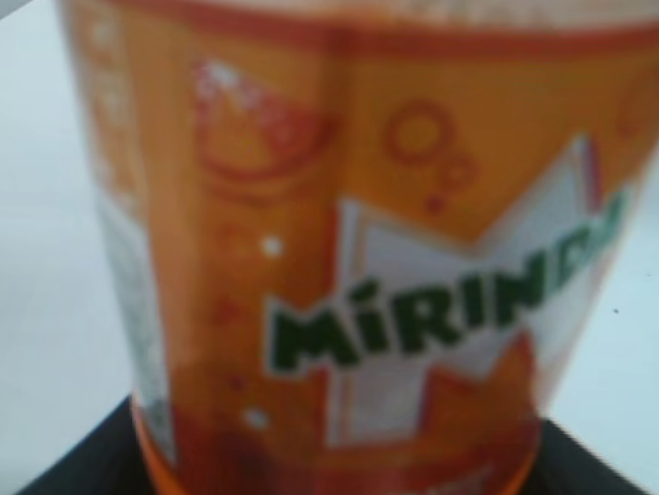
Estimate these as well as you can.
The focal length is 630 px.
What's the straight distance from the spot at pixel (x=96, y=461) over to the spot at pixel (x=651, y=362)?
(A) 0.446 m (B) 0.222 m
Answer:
(B) 0.222 m
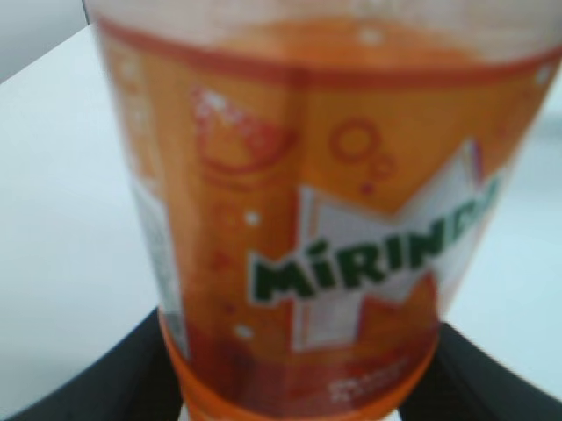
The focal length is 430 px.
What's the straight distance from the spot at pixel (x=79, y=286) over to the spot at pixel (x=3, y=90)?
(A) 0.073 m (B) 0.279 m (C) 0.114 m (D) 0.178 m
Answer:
(B) 0.279 m
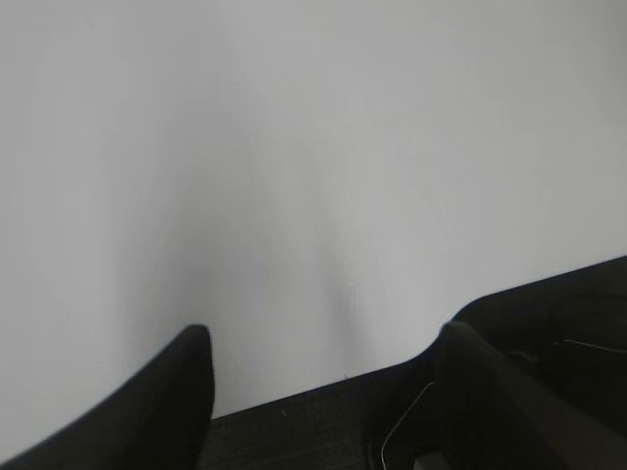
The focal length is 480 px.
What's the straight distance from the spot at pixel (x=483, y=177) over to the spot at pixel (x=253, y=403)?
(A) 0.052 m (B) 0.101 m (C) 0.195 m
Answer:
(C) 0.195 m
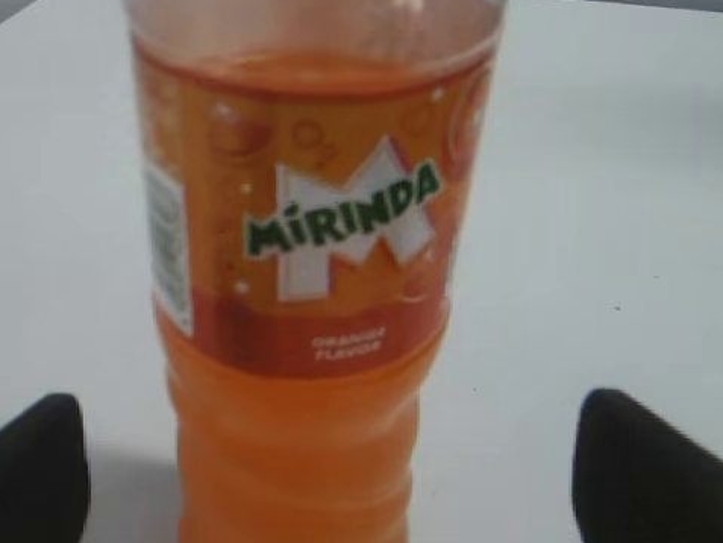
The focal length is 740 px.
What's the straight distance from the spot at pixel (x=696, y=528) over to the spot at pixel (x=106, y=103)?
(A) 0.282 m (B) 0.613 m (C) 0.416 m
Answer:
(C) 0.416 m
